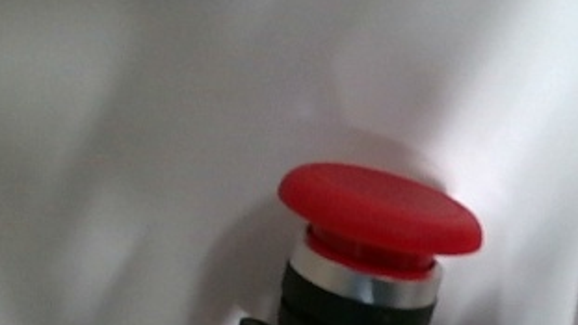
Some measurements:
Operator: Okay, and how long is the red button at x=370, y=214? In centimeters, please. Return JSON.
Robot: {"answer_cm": 4.5}
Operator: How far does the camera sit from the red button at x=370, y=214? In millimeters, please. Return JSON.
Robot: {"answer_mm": 153}
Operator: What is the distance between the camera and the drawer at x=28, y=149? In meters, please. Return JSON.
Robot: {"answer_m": 0.173}
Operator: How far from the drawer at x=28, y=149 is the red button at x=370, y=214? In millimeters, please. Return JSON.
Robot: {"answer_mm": 86}
